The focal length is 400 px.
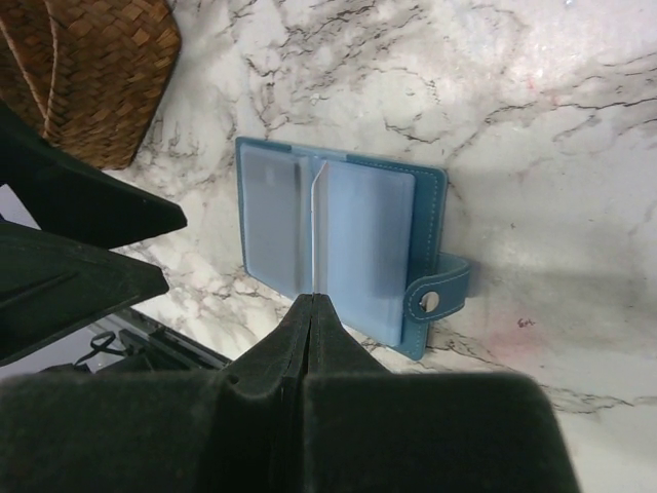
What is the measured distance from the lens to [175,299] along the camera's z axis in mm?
431

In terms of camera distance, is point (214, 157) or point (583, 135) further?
point (214, 157)

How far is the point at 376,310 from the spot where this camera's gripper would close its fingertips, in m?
0.08

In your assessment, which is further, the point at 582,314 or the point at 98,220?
the point at 98,220

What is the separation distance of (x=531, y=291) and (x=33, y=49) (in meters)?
0.39

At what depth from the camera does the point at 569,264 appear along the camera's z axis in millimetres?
159

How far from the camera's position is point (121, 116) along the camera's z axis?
12.87 inches

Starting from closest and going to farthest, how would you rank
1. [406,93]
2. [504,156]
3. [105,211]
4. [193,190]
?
[504,156] → [406,93] → [105,211] → [193,190]

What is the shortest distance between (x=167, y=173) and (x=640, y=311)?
351 mm

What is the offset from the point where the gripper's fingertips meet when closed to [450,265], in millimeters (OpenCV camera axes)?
(62, -12, 41)

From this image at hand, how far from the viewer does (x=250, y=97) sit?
0.846 feet

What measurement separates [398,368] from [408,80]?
157mm

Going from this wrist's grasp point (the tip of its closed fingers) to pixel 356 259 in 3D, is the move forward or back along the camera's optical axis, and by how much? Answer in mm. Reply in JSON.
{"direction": "forward", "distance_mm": 75}

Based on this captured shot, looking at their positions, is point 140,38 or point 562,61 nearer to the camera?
point 562,61

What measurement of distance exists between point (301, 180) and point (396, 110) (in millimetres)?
71

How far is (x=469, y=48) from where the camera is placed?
0.16 meters

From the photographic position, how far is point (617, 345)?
0.15m

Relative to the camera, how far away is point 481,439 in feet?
0.10

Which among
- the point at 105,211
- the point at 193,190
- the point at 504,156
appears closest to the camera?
the point at 504,156

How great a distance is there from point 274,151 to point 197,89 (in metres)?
0.10

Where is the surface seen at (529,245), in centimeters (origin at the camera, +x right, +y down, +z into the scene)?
(8.3, -0.1, 16.7)

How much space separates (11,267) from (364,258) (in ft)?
0.52

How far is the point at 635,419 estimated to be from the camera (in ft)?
0.52

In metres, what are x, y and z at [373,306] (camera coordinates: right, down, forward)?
(0.023, 0.032, 0.224)

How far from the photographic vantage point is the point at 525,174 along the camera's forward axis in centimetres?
16.1

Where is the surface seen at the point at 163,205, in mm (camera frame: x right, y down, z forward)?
(-95, -24, 229)

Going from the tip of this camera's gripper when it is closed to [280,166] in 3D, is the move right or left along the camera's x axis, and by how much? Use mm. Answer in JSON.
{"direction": "left", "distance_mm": 25}
